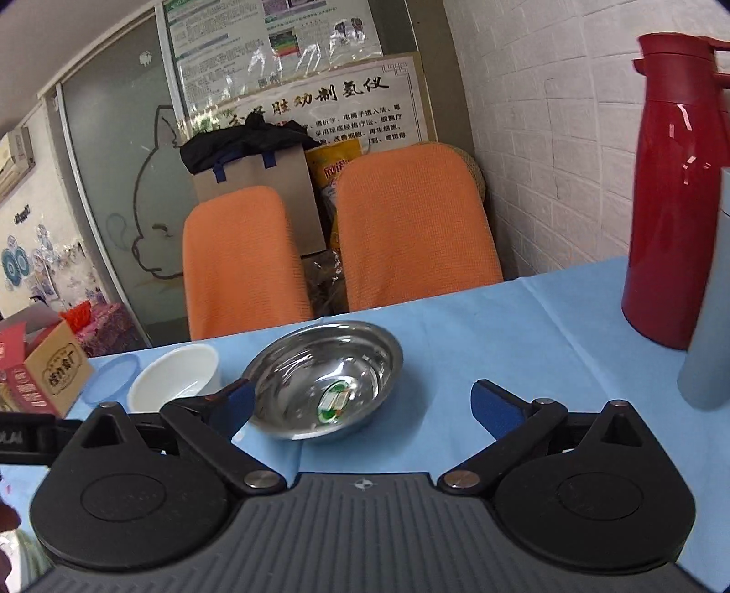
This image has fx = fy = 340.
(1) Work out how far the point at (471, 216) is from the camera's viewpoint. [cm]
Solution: Depth: 79.8 centimeters.
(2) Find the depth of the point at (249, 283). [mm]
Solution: 853 millimeters or so.
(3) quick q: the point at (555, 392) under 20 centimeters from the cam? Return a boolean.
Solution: False
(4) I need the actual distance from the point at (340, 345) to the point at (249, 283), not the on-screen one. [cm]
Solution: 60.9 centimeters
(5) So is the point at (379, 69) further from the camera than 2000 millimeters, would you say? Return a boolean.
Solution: False
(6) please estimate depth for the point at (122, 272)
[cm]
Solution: Roughly 145.8 centimeters.
